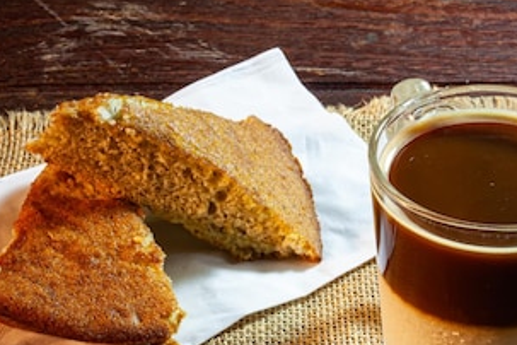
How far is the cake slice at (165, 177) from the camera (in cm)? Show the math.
Edge pixels: (50, 114), (321, 243)
True size ~ 11.2 cm
Apparent size = sqrt((321 - 50)**2 + (243 - 114)**2) = 300 px
Focal length ~ 1220 px
Distance from the camera = focal length * true size / apparent size = 1220 * 11.2 / 300 = 45.5 cm
